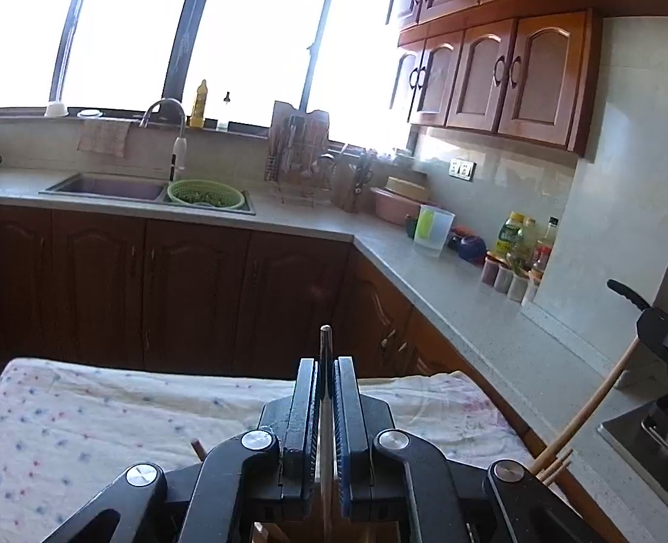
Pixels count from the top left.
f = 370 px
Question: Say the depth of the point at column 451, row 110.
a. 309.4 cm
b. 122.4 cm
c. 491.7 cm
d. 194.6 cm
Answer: b. 122.4 cm

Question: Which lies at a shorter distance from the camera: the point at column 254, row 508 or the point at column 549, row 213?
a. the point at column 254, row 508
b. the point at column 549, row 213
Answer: a. the point at column 254, row 508

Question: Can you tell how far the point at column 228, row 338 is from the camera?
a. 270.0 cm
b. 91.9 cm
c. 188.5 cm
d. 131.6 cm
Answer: d. 131.6 cm

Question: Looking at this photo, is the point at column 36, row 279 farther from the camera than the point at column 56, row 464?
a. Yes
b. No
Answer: a. Yes

